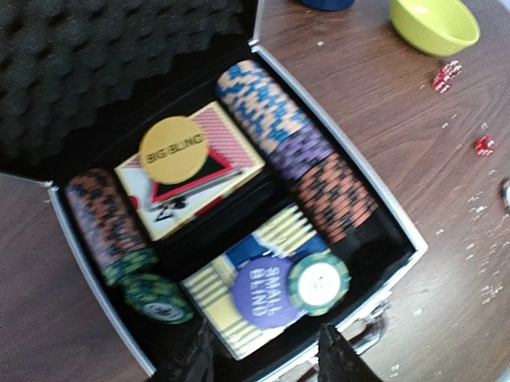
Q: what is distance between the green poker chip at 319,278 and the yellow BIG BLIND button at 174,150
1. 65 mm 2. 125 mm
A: 2
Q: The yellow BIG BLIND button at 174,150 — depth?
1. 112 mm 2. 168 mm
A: 2
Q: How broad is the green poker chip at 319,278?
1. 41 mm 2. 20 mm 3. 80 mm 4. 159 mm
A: 1
